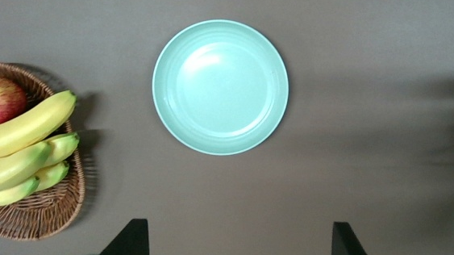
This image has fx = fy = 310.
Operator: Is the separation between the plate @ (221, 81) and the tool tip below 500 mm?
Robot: Yes.
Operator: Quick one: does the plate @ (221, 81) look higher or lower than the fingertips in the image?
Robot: Higher.
